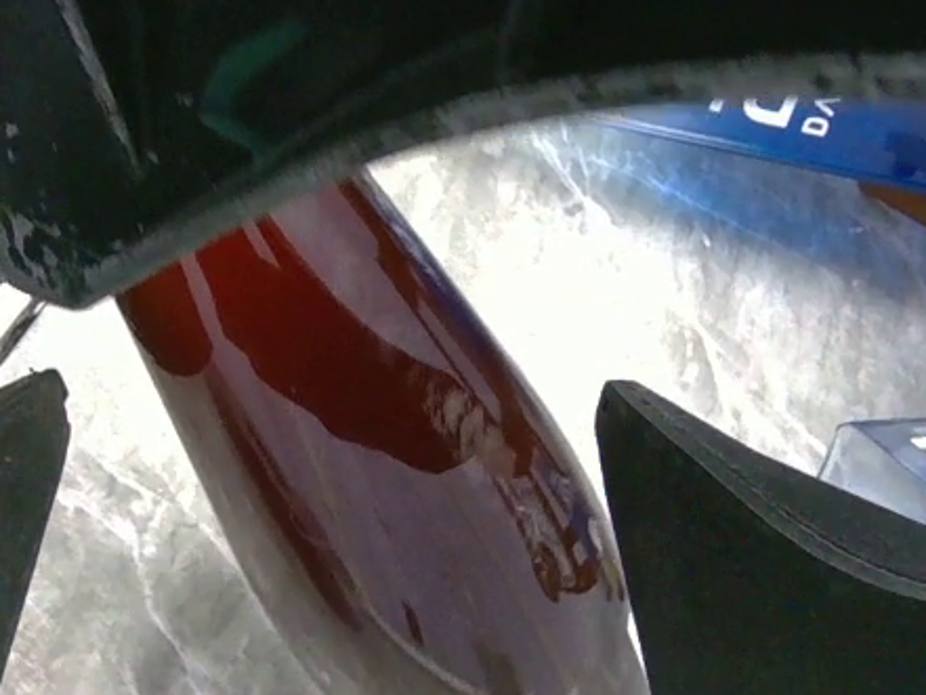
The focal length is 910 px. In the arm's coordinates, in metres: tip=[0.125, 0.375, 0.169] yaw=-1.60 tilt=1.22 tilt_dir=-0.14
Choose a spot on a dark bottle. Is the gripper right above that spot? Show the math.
Dark bottle: at (402, 498)
Where the gripper would land: (325, 404)
Offset right in the image ≈ 0.012 m
Offset up in the image ≈ -0.015 m
Image right, in the arm's axes = (cos(yaw), sin(yaw)) = (cos(-1.60), sin(-1.60)) = (-0.029, -1.000)
Image up, in the arm's axes = (-sin(yaw), cos(yaw)) = (1.000, -0.029)
Move = offset right × image right + offset up × image up = 0.012 × (-0.029, -1.000) + (-0.015) × (1.000, -0.029) = (-0.015, -0.012) m
Target = tip + move = (0.125, 0.375) + (-0.015, -0.012) = (0.110, 0.363) m
Distance to move = √((-0.015)² + (-0.012)²) = 0.019 m
Lined up (within 0.02 m)? 0.019 < 0.02, so yes
